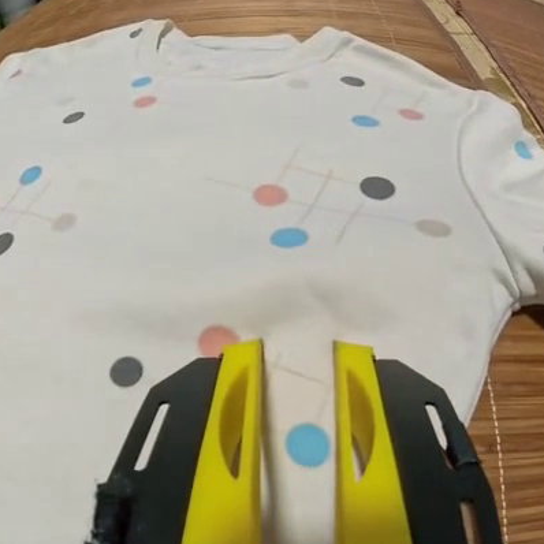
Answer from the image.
Seen from the camera, the surface at (458, 38) lies at a depth of 44cm.
The surface at (97, 164) has a depth from the camera of 27cm.
Taking depth into account, the surface at (97, 164) and the surface at (161, 343) are 16cm apart.
Of the surface at (505, 177) and the surface at (161, 343), the camera is farther from the surface at (505, 177).
The surface at (479, 103) is at a depth of 29cm.
The distance from the camera to the surface at (509, 252) is 19cm.
The surface at (252, 305) sits 20cm from the camera.
